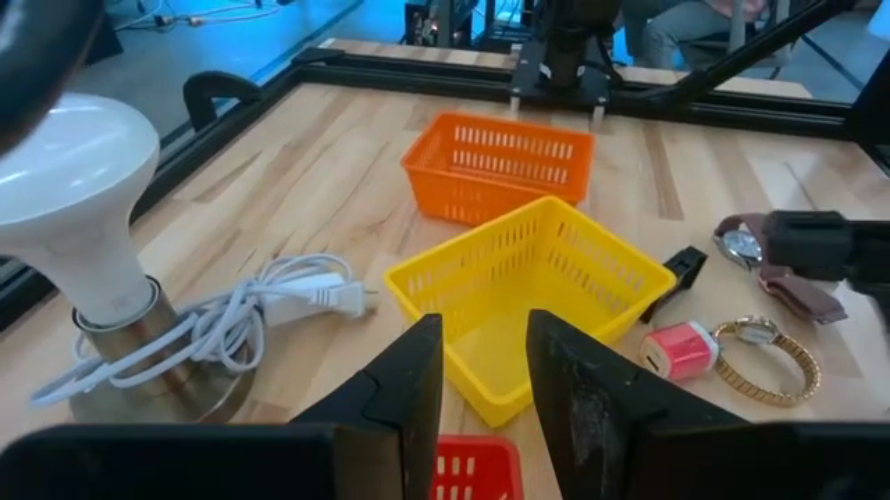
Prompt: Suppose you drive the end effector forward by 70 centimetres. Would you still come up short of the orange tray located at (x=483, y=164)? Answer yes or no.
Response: No

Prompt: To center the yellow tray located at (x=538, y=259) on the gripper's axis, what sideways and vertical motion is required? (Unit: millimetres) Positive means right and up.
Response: 62, -72

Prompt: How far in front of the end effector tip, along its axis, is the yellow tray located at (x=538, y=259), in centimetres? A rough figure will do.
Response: 24

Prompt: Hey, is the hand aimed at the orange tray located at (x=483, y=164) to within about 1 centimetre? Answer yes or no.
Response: No

